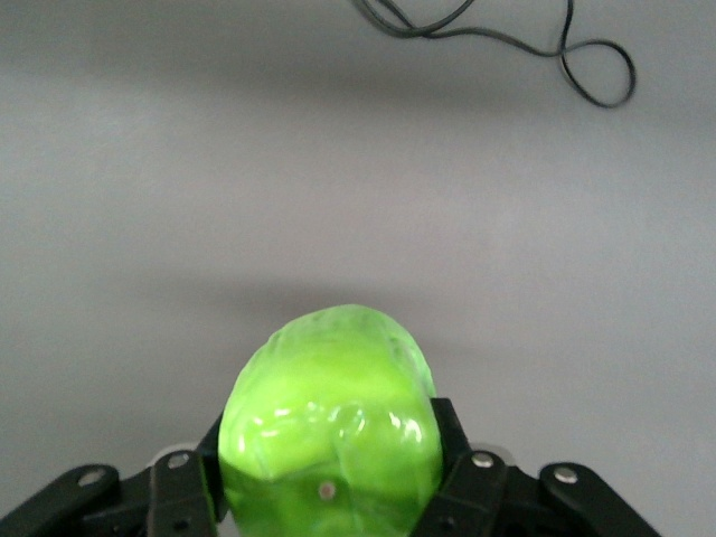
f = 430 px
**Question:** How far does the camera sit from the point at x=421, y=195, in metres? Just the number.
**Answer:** 0.410

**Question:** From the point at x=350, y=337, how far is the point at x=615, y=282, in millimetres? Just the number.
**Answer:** 370

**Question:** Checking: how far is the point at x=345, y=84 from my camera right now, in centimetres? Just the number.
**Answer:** 40.2

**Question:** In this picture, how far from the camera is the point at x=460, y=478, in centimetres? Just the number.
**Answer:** 10.5

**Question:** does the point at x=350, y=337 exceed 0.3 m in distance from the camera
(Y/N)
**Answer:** N

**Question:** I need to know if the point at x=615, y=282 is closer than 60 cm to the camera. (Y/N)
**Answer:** Y

